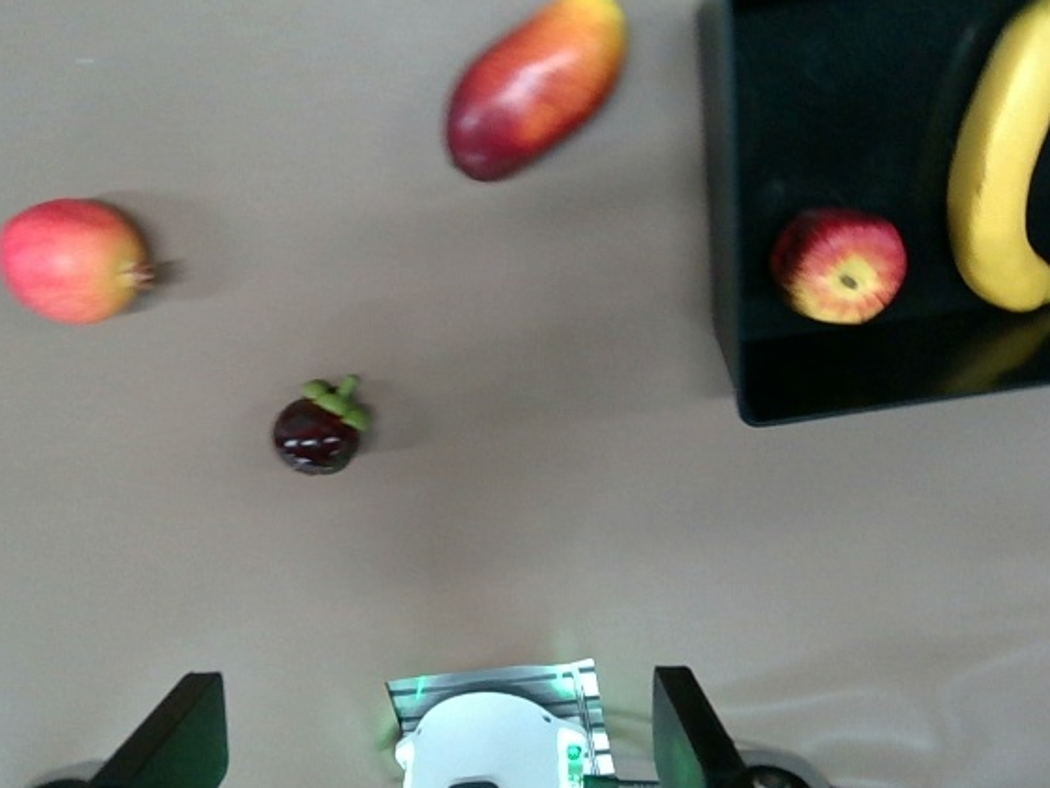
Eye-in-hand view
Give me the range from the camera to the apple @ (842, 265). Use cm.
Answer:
41.9
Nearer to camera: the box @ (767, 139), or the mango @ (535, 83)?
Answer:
mango
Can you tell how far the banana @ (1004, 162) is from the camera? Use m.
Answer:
0.414
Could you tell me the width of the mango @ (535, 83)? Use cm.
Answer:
6.2
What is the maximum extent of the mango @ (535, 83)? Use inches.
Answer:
4.6
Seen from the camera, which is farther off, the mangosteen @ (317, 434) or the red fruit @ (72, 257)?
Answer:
mangosteen
